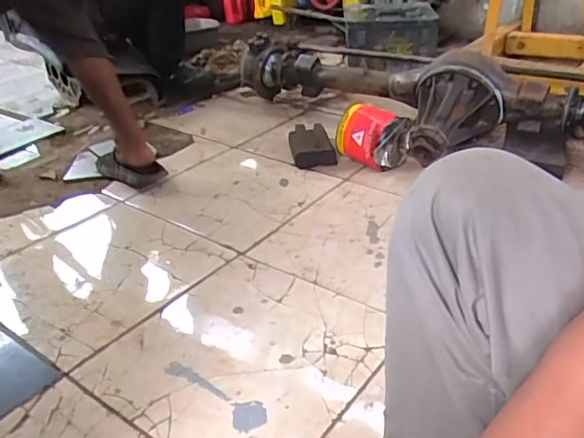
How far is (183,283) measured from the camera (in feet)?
3.489

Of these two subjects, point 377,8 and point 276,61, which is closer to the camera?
point 276,61

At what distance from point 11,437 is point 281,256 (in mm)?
554

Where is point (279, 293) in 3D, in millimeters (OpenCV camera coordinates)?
(-22, 141, 1001)

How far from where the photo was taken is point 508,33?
1.925 metres

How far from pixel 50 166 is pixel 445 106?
107.7 centimetres

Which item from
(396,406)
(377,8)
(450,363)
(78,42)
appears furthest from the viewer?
(377,8)

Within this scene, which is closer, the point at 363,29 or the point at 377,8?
the point at 363,29

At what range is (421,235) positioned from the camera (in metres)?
0.363

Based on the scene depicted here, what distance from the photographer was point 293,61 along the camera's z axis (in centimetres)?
166.5

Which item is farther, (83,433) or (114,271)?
(114,271)

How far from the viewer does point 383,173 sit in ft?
4.639

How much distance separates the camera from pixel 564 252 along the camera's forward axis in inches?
12.85

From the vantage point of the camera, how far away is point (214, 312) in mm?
964

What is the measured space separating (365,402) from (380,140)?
0.762 meters

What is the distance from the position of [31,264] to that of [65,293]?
139mm

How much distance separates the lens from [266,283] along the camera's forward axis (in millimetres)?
1023

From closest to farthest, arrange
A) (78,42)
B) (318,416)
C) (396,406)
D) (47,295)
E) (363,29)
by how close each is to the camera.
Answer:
1. (396,406)
2. (318,416)
3. (47,295)
4. (78,42)
5. (363,29)

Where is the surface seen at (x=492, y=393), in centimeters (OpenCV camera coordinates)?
(14.8, 12.9, 38.1)

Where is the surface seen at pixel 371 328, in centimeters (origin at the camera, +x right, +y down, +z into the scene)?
(13.9, 18.9, 90.8)

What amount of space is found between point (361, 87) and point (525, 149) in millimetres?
538

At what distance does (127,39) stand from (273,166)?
2.409ft

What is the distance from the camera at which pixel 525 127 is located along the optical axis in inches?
57.35
